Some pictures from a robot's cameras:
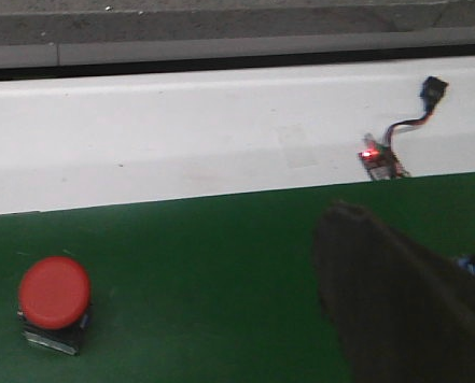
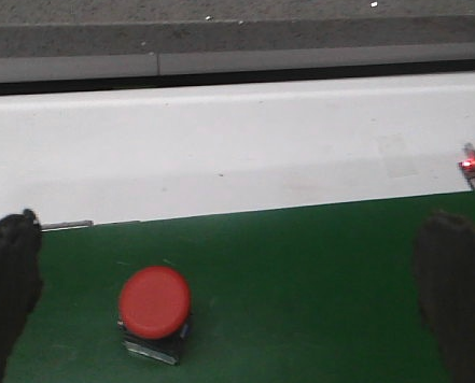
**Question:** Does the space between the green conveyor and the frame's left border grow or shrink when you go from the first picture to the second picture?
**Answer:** grow

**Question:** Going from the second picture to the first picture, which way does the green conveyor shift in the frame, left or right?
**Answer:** left

